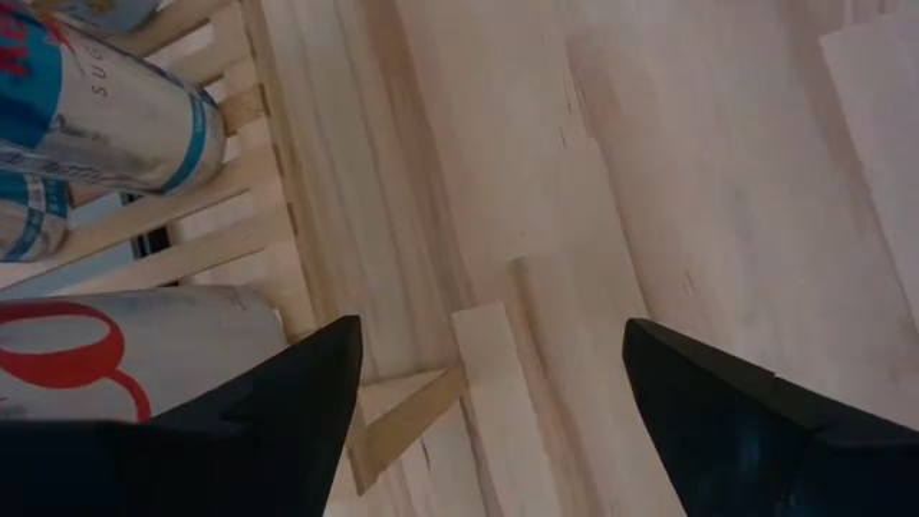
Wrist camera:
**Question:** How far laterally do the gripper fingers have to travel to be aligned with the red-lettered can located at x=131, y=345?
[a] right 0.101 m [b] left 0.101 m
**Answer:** b

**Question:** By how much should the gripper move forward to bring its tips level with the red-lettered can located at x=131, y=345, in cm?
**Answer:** 1.4 cm

